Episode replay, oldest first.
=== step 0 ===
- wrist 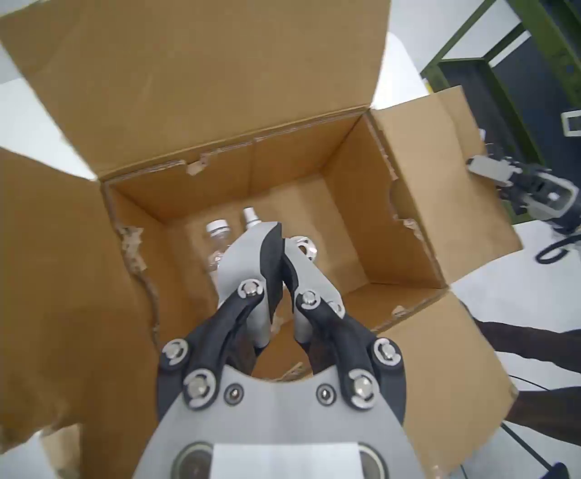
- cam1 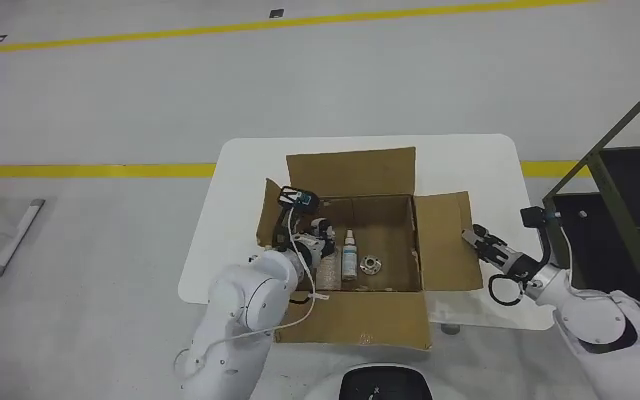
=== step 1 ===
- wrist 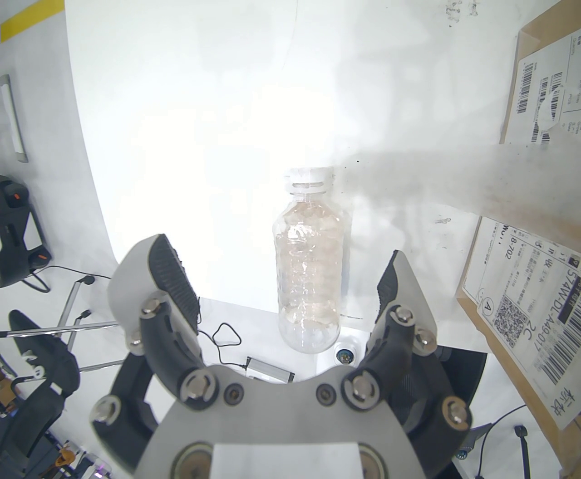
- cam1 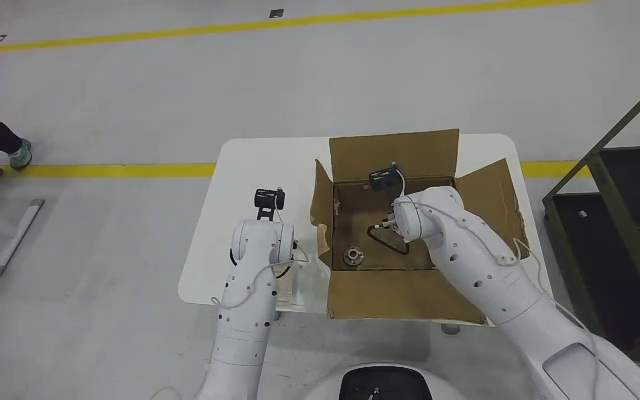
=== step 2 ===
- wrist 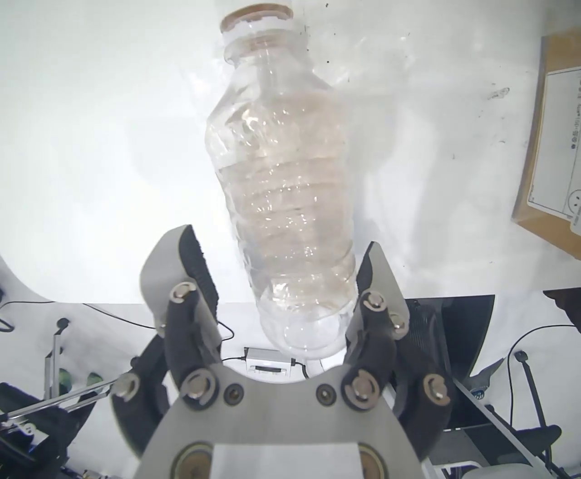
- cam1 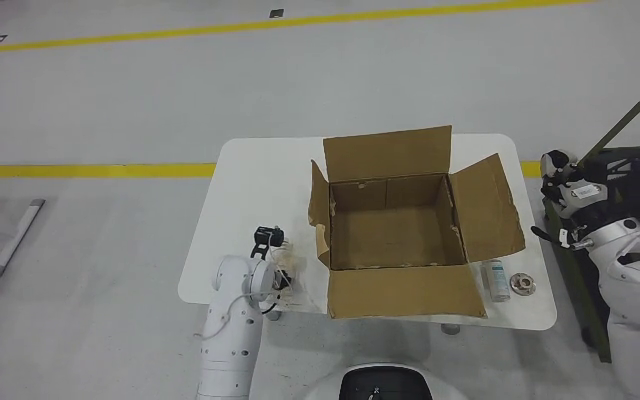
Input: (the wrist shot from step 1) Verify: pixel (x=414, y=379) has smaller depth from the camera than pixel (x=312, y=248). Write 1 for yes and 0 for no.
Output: 1
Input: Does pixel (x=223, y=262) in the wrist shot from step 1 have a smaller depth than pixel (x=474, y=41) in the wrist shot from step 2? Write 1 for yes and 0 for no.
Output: 0
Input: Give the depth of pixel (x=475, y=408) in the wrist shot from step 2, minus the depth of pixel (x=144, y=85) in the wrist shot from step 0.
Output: 33.7 centimetres
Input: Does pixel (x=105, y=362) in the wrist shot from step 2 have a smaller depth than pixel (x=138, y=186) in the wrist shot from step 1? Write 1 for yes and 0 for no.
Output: 0
